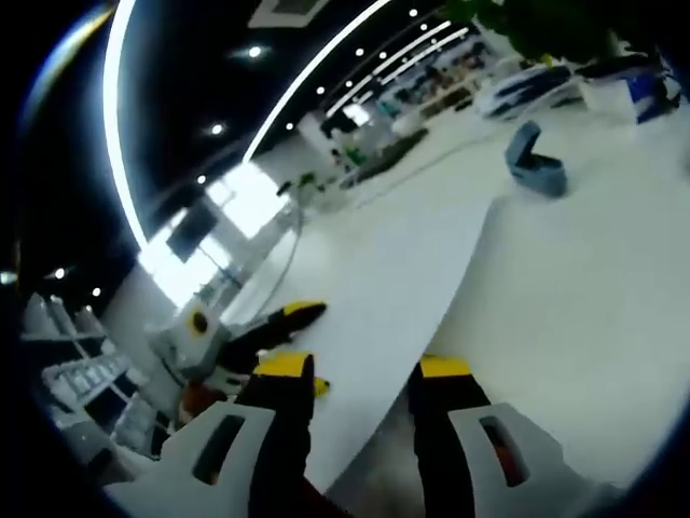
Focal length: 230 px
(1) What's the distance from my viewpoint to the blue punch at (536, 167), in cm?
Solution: approx. 13.3 cm
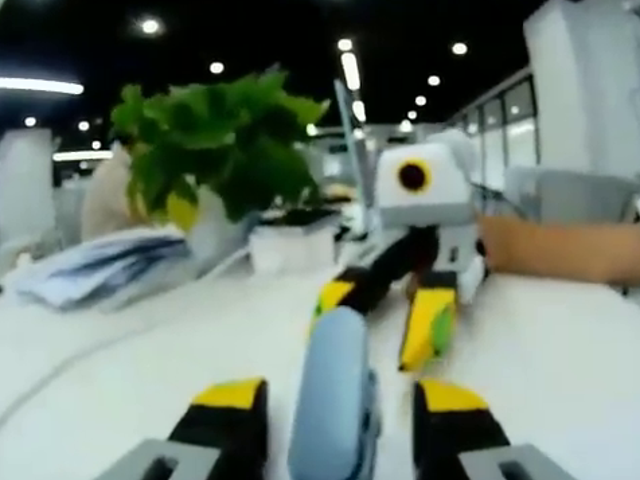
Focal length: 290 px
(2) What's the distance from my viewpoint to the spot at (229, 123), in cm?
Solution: approx. 30.4 cm
